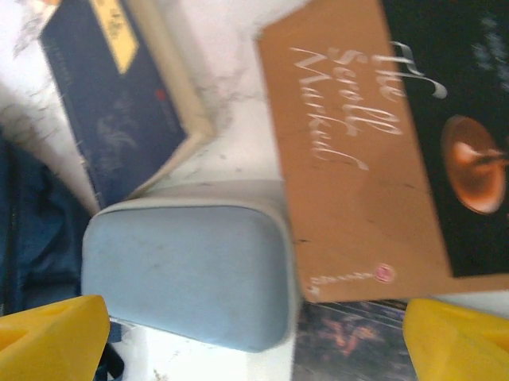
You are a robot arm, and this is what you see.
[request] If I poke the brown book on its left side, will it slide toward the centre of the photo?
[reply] no
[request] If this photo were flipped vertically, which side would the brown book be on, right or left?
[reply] right
